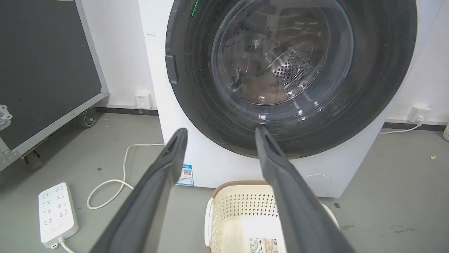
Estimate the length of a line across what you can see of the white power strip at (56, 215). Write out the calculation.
Physical span ≈ 11.4 cm
Endpoints: (39, 220), (75, 211)
Apparent span = √((75 - 39)² + (220 - 211)²) = 37 px
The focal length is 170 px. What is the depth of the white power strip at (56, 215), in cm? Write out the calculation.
Distance = focal length × physical span / apparent span = 170 × 11.4 / 37 = 52.4 cm
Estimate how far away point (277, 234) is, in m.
0.516
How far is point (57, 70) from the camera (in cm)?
75.9
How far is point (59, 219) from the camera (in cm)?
52.6
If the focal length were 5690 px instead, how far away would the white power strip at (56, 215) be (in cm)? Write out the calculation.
Distance = focal length × physical span / apparent span = 5690 × 11.4 / 37 = 1753.1 cm
